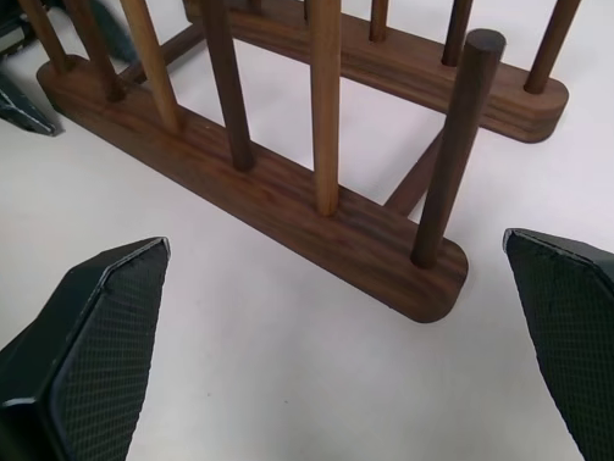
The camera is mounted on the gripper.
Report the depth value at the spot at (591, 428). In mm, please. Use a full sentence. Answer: The spot at (591, 428) appears at a camera distance of 75 millimetres.
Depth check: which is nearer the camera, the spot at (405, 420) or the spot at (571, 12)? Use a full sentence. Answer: Looking at the spot at (405, 420) and the spot at (571, 12), the camera sits closer to the spot at (405, 420).
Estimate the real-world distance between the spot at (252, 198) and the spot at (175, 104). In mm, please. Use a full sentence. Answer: The spot at (175, 104) lies at a distance from the spot at (252, 198) of about 53 millimetres.
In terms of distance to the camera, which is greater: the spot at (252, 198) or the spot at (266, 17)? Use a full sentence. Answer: Ranking the spot at (252, 198) and the spot at (266, 17) by depth, the farther comes out as the spot at (266, 17).
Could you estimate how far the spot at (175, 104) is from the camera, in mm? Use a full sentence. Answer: The image puts the spot at (175, 104) at a depth of 198 millimetres.
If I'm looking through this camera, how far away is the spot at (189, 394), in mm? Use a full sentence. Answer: From where the picture was taken, the spot at (189, 394) is about 158 millimetres away.
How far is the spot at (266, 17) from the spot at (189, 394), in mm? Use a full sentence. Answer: distance from the spot at (266, 17) to the spot at (189, 394) is roughly 210 millimetres
